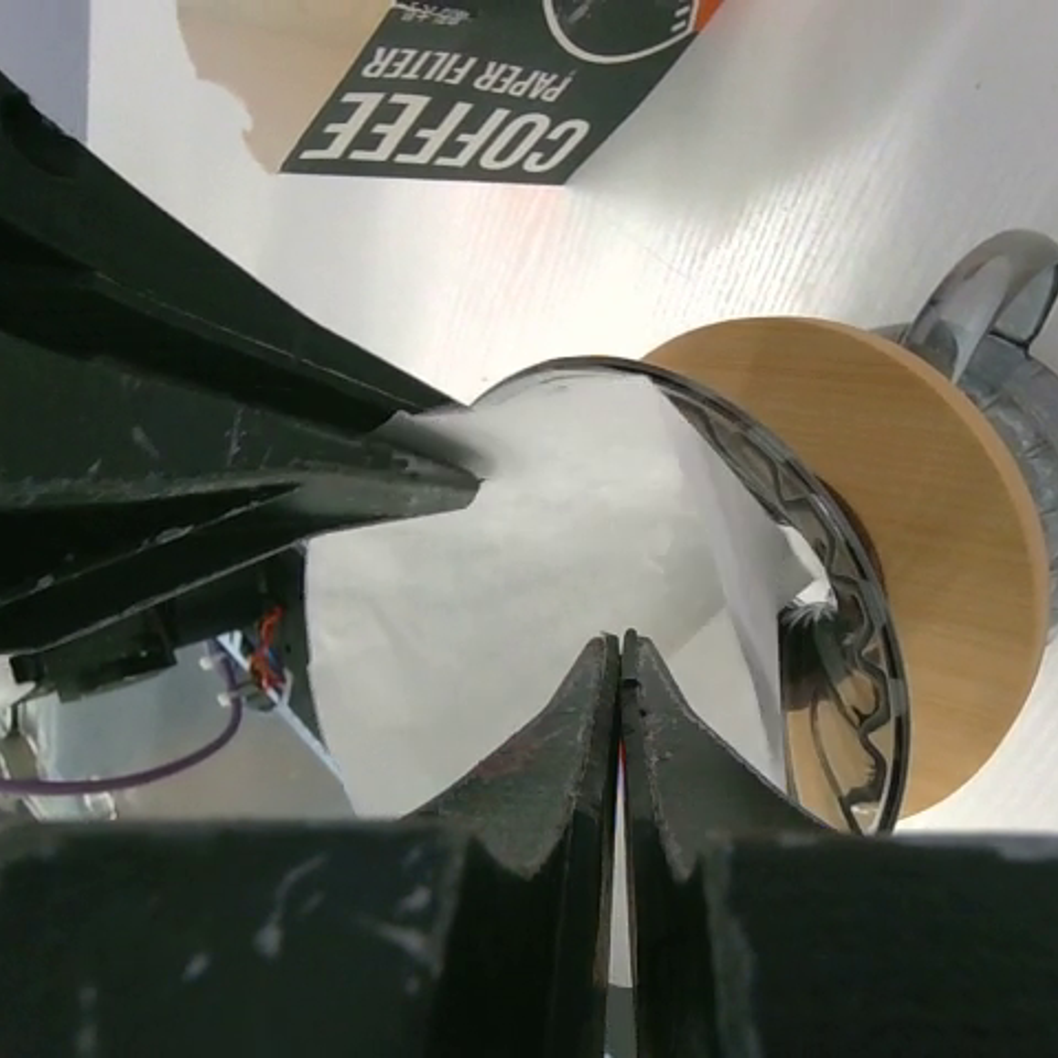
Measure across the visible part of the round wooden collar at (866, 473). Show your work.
Real size ≈ 9.6 cm
Edges: (778, 318), (1010, 725)
Size in the image = √((1010 - 778)² + (725 - 318)²) = 468 px
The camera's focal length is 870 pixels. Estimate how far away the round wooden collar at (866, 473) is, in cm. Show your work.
Depth = focal length × real size / size in the image = 870 × 9.6 / 468 = 17.8 cm
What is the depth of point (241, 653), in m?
0.558
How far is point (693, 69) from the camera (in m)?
0.292
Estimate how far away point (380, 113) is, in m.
0.235
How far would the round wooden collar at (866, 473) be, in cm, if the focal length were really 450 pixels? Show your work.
Depth = focal length × real size / size in the image = 450 × 9.6 / 468 = 9.2 cm
